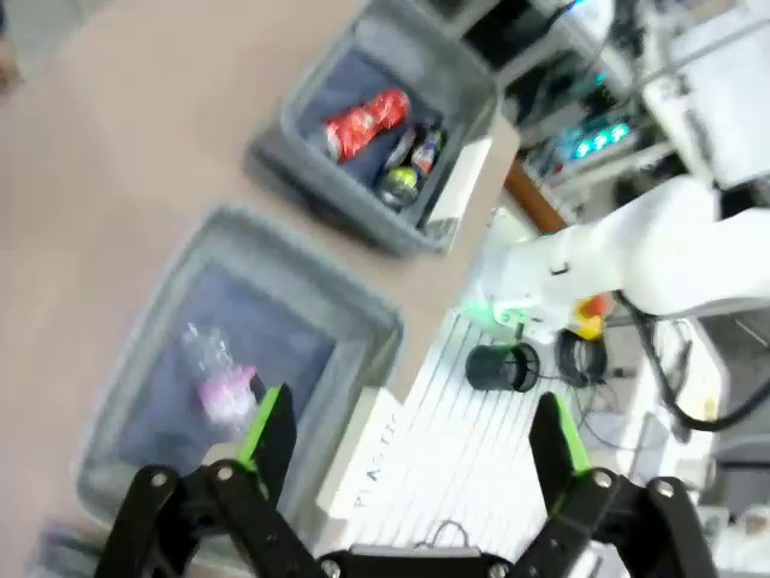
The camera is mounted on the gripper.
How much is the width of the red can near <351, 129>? 4.0cm.
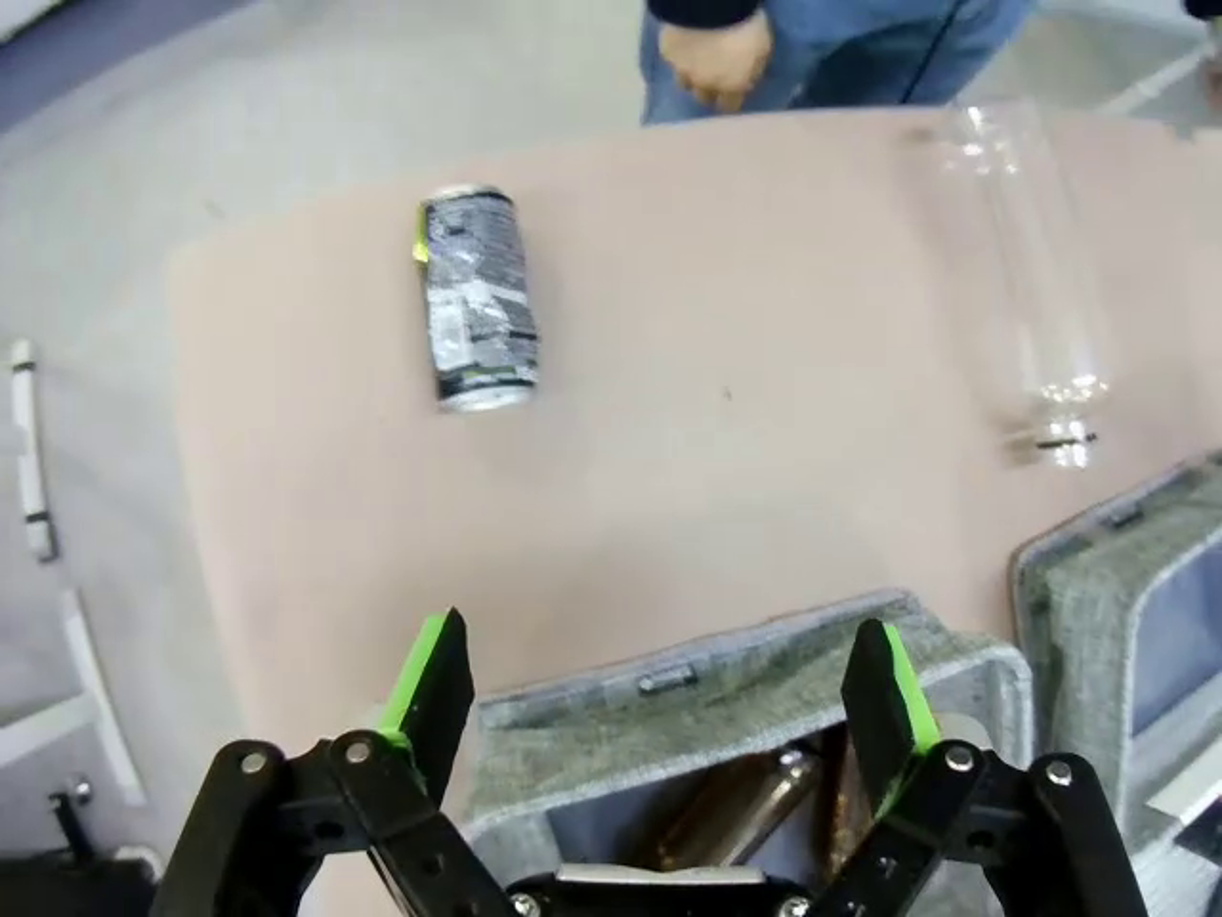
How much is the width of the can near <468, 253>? 5.2cm.
